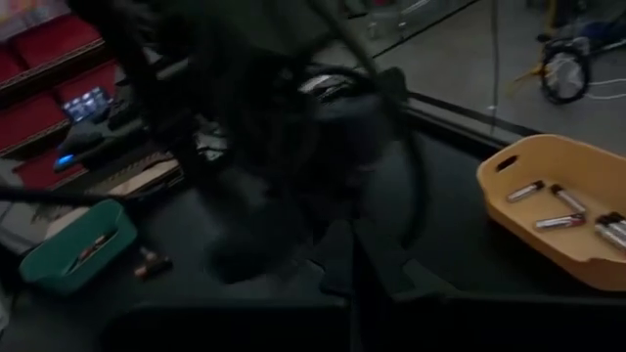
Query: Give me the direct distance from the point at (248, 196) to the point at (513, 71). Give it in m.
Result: About 2.199 m apart.
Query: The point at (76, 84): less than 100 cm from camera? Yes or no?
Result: No.
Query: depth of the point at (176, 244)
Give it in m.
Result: Looks like 0.507 m.
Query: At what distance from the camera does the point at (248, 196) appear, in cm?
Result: I'd say 54.4 cm.
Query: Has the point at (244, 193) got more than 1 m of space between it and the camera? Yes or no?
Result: No.
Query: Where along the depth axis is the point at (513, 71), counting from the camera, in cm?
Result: Depth: 206.8 cm.
